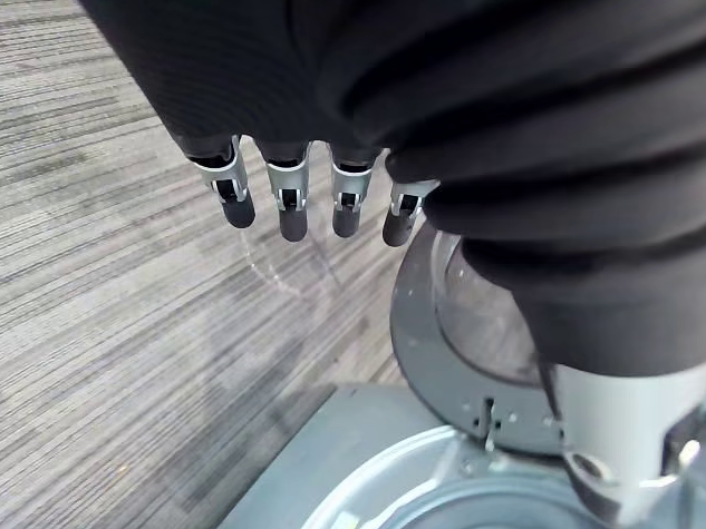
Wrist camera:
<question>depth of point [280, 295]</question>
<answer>Somewhere near 64.9 cm.</answer>
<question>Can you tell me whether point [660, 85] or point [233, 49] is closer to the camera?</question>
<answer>Should be point [660, 85].</answer>
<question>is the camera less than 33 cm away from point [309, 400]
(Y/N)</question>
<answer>N</answer>
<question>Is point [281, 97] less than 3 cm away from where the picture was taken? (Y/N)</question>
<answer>N</answer>
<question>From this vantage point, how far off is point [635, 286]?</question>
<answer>Somewhere near 6.1 cm.</answer>
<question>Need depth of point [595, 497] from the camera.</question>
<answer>Roughly 17.7 cm from the viewpoint.</answer>
